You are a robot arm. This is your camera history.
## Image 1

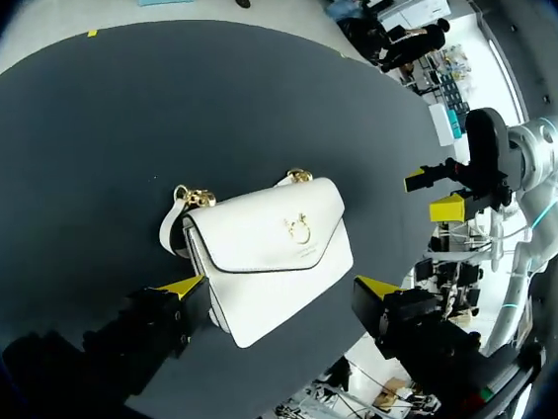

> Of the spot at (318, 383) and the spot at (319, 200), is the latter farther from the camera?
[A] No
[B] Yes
[A]
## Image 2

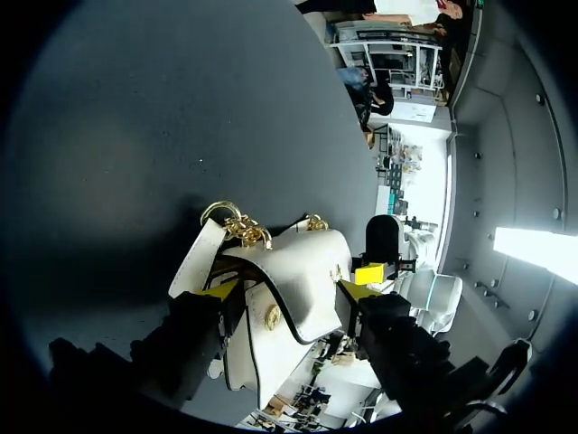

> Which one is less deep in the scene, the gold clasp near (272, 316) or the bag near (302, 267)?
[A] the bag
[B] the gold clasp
[B]
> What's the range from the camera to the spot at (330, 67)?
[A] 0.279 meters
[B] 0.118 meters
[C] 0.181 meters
[A]
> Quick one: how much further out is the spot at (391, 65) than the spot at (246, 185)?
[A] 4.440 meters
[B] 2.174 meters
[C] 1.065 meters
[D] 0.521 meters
[B]
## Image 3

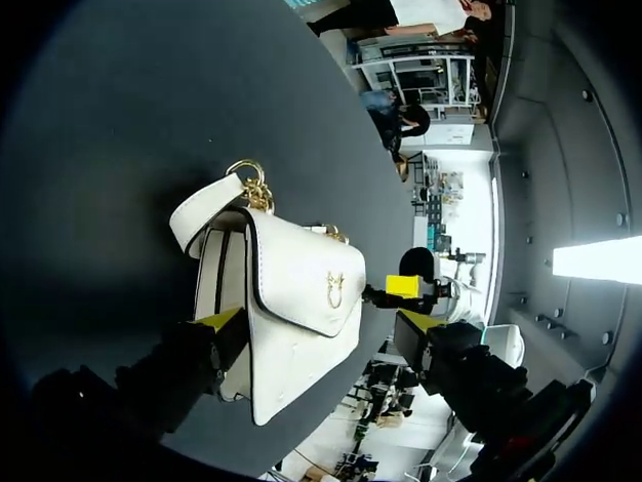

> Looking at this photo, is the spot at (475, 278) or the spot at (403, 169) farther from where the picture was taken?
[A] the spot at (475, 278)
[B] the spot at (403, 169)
[B]
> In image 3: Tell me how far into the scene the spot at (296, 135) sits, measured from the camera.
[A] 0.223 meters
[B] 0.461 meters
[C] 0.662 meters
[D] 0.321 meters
[A]
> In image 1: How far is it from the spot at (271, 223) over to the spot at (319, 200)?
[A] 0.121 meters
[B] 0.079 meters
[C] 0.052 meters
[B]
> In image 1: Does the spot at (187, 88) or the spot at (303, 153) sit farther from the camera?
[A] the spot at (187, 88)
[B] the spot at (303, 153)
[B]
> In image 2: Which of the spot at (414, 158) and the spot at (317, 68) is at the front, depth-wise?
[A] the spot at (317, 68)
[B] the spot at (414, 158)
[A]
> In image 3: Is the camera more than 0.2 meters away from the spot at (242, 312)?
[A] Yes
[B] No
[B]
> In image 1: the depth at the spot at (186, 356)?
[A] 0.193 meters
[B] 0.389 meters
[A]
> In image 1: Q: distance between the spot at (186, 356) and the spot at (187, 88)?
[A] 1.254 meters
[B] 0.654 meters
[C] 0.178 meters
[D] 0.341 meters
[D]
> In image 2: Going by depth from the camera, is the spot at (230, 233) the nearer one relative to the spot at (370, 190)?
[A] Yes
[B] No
[A]
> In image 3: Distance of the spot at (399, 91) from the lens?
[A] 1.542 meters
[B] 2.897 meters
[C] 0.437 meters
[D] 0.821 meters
[B]
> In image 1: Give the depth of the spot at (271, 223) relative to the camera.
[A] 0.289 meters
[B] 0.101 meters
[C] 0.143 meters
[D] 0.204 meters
[D]
